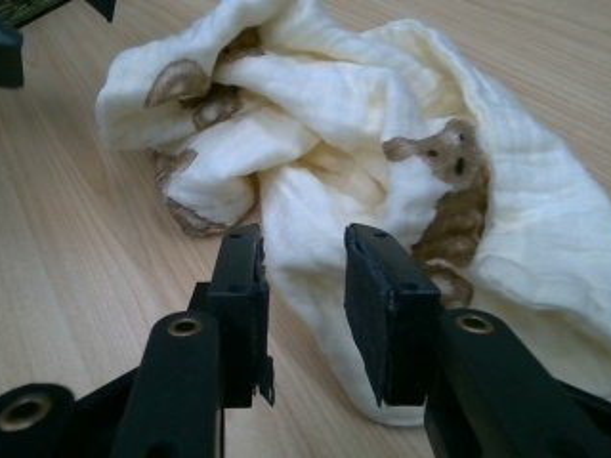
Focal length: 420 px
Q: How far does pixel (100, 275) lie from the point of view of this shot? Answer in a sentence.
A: In camera coordinates, pixel (100, 275) has a depth of 16.4 centimetres.
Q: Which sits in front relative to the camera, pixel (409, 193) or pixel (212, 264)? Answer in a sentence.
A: Comparing pixel (409, 193) with pixel (212, 264), the nearer to the camera is pixel (409, 193).
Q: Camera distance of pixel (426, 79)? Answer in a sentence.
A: Measured from the camera, pixel (426, 79) is 14.6 centimetres away.
